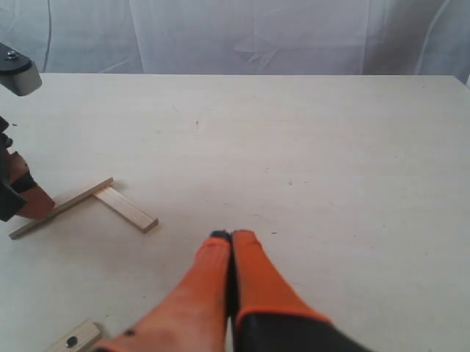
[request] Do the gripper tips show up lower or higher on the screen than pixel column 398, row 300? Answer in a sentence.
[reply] In the photo, the gripper tips appear higher than pixel column 398, row 300.
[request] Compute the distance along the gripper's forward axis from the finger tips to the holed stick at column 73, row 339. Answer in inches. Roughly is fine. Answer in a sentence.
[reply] In the gripper's forward direction, the gap from the tips to the holed stick at column 73, row 339 measures 4 in.
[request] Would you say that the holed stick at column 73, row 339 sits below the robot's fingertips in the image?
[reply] Yes.
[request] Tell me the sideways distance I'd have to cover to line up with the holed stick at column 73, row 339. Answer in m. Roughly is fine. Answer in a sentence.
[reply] Taken left-right from the claw, the holed stick at column 73, row 339 is located 0.12 m to the left.
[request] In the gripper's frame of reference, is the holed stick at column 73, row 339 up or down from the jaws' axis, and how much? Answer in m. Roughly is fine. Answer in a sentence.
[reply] The up/down offset of the holed stick at column 73, row 339 from the tool axis, in gripper coordinates, is 0.15 m down.
